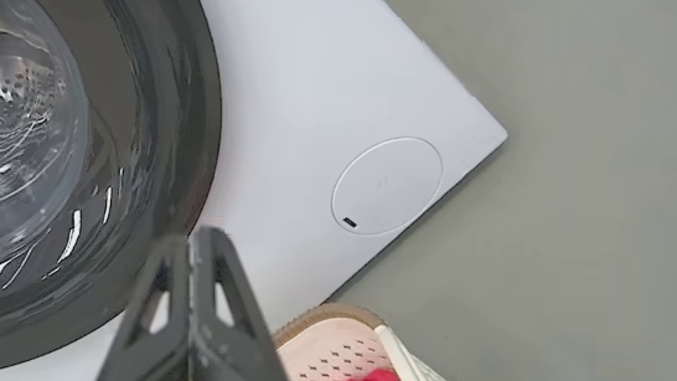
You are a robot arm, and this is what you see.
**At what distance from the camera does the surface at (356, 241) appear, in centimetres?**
62.6

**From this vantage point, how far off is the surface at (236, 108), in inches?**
18.8

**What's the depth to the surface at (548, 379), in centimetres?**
54.0

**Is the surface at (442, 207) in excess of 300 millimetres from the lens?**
yes

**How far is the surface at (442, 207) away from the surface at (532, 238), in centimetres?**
9.9

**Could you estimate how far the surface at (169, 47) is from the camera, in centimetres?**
41.4

